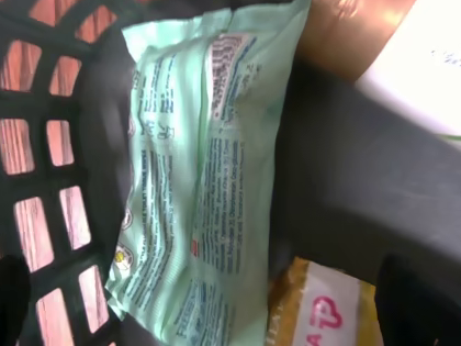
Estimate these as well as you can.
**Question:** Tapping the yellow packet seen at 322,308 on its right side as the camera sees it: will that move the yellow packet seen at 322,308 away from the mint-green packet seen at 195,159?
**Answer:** no

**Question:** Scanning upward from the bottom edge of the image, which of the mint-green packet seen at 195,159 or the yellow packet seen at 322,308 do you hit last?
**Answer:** the mint-green packet

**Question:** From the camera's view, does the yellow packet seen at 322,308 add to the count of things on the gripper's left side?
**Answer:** no

